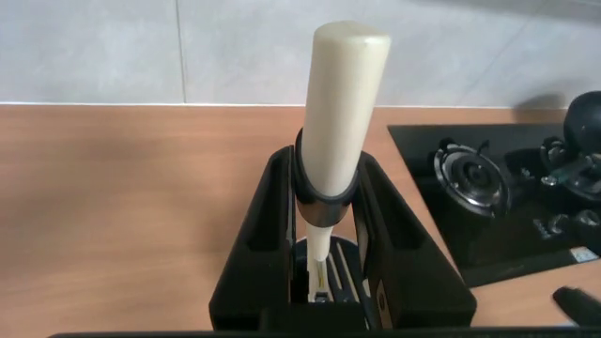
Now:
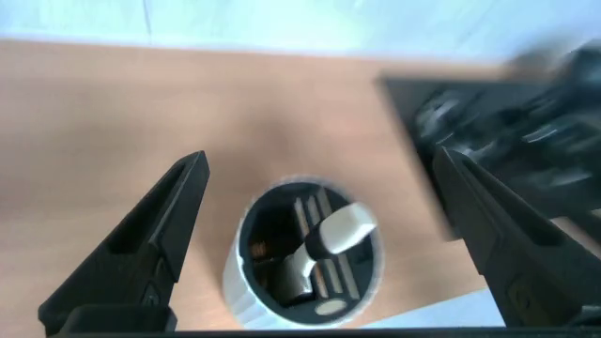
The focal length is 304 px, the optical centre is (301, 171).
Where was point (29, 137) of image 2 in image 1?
[82, 192]
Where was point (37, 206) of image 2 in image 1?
[87, 255]
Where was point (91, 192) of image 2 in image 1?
[133, 241]
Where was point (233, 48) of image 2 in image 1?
[257, 102]
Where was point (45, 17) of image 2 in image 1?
[99, 86]
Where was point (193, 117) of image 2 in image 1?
[223, 168]
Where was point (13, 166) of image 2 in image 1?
[68, 219]
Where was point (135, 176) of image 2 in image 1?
[172, 225]
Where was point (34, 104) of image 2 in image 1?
[86, 162]
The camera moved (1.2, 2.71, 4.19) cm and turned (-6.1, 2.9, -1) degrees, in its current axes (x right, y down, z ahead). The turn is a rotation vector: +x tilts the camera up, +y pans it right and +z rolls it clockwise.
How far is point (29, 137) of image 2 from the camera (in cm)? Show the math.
Match in image 1: (82, 192)
Lens distortion: too large to triangulate
Depth ~ 46.2 cm
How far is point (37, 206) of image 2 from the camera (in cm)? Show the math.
Match in image 1: (87, 255)
Lens distortion: too large to triangulate
Depth ~ 42.0 cm
